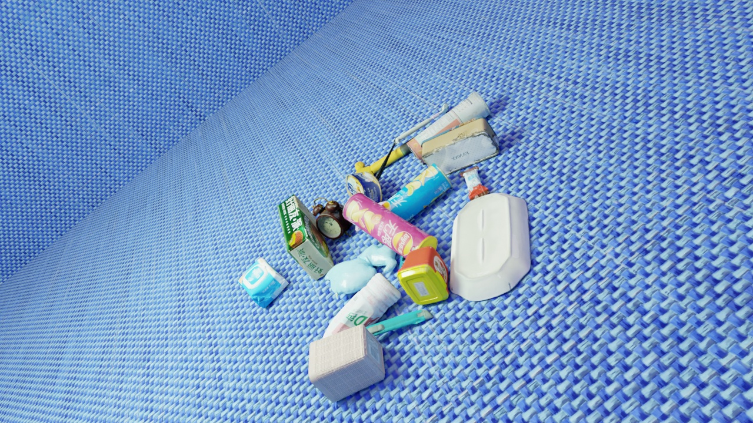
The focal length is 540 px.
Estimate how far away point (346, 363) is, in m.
0.925
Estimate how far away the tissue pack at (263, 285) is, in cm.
135.3
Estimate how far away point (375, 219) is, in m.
1.280
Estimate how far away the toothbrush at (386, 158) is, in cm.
141.0
